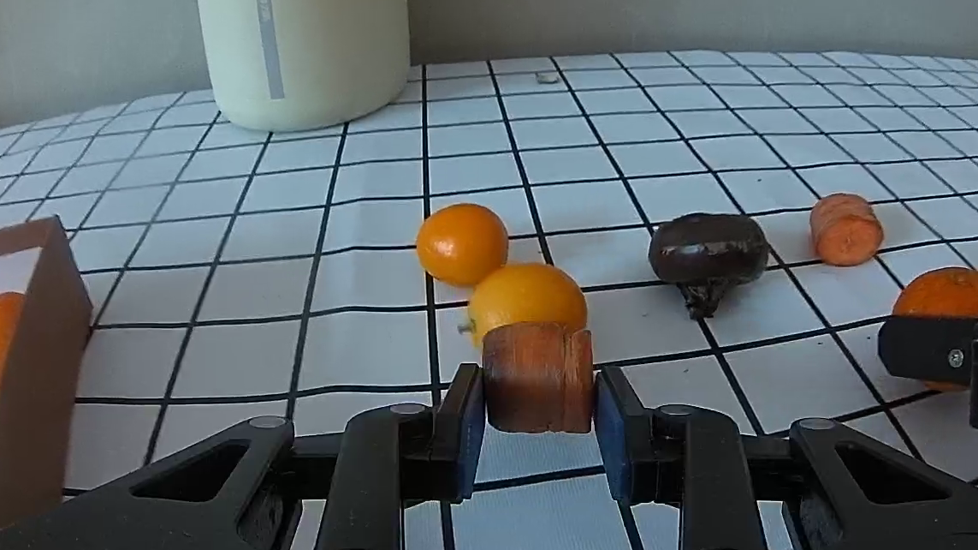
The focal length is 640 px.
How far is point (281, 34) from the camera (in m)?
0.321
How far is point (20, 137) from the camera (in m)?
0.374
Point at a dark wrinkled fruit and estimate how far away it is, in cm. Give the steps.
Pixel: (703, 248)
Endpoints: (669, 284), (748, 218)
Apparent size = sqrt((748 - 669)^2 + (284 - 218)^2) = 103 px
True size: about 3.7 cm
Depth = focal length * true size / apparent size = 640 * 3.7 / 103 = 23.0 cm
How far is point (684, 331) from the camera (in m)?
0.219
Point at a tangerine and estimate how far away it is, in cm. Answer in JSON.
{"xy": [949, 301], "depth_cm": 16.6}
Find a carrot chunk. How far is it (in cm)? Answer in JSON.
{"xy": [537, 378], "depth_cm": 14.0}
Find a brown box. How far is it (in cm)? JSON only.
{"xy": [24, 363], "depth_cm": 14.3}
